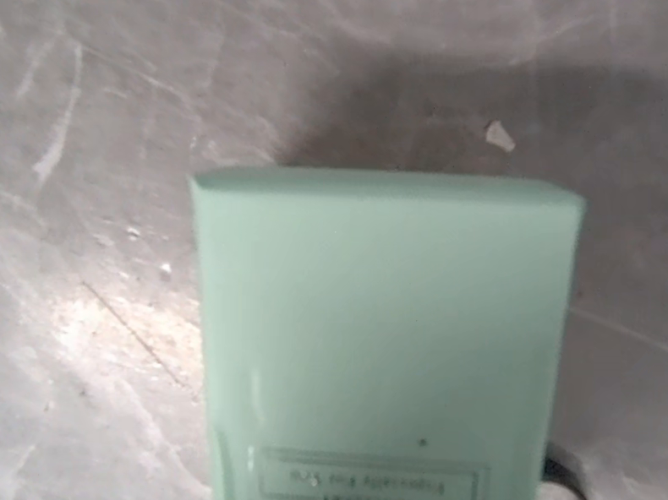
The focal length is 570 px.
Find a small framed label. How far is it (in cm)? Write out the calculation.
Position in the image: (421, 493)
Opposite edges: (258, 480), (484, 498)
Size in the image = sqrt((484 - 258)**2 + (498 - 480)**2) = 227 px
True size ~ 3.3 cm
Depth = focal length * true size / size in the image = 570 * 3.3 / 227 = 8.3 cm
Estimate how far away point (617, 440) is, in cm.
12.3
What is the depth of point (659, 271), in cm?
11.3
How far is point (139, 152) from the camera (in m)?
0.114
